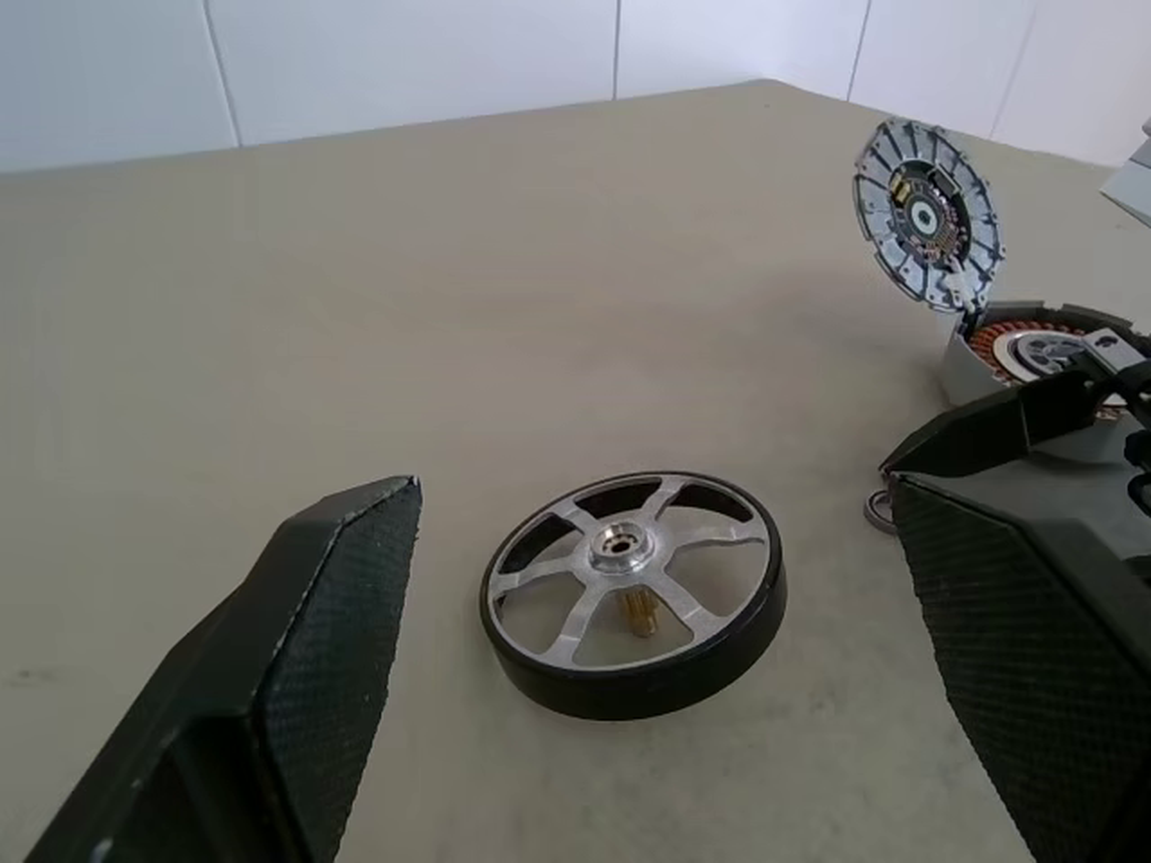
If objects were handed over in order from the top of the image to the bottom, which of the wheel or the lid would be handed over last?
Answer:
the wheel
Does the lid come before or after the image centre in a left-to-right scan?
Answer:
after
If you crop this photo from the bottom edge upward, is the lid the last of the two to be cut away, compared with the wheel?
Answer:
yes
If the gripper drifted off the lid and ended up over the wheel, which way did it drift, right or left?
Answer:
left
